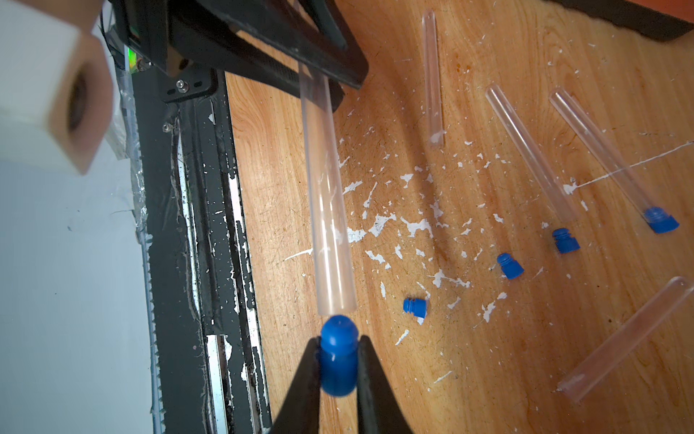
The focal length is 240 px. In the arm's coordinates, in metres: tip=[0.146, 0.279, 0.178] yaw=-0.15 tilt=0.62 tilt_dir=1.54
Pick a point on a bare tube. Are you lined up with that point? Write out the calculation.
Bare tube: at (603, 359)
Going straight down, the gripper lands at: (341, 350)
Offset right in the picture: about 0.235 m
Offset up in the picture: about -0.057 m
Picture right, in the arm's axes = (cos(yaw), sin(yaw)) = (cos(-0.15), sin(-0.15)) = (0.989, -0.149)
Picture up, in the arm's axes = (-sin(yaw), cos(yaw)) = (0.149, 0.989)
Move = offset right * picture right + offset up * picture up = 0.235 * (0.989, -0.149) + (-0.057) * (0.149, 0.989) = (0.224, -0.091) m
Goal = tip + move = (0.146, 0.279) + (0.224, -0.091) = (0.370, 0.188) m
Length of the move = sqrt(0.224^2 + (-0.091)^2) = 0.242 m
Lined up (within 0.02 m)? 0.242 >= 0.02, so no
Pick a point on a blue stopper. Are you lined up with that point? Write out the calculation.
Blue stopper: at (512, 268)
Going straight down, the gripper lands at: (341, 350)
Offset right in the picture: about 0.154 m
Offset up in the picture: about 0.021 m
Picture right, in the arm's axes = (cos(yaw), sin(yaw)) = (cos(-0.15), sin(-0.15)) = (0.989, -0.149)
Picture up, in the arm's axes = (-sin(yaw), cos(yaw)) = (0.149, 0.989)
Move = offset right * picture right + offset up * picture up = 0.154 * (0.989, -0.149) + 0.021 * (0.149, 0.989) = (0.155, -0.002) m
Goal = tip + move = (0.146, 0.279) + (0.155, -0.002) = (0.301, 0.277) m
Length of the move = sqrt(0.155^2 + (-0.002)^2) = 0.155 m
Lined up (within 0.02 m)? 0.155 >= 0.02, so no
